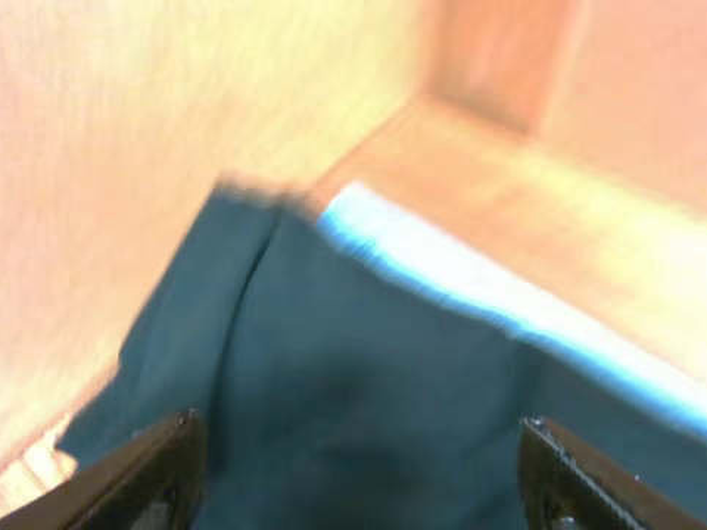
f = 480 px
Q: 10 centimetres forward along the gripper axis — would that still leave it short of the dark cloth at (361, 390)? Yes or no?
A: Yes
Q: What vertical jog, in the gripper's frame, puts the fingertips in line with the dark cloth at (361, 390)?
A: Down 12.0 centimetres
